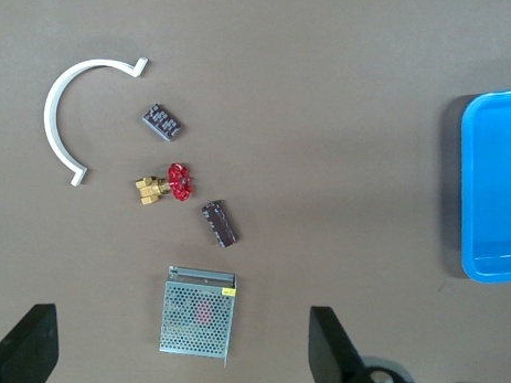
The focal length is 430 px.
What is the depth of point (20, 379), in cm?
12.3
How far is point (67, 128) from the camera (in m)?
0.602
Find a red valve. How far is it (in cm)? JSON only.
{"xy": [178, 174], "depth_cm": 57.3}
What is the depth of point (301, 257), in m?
0.626
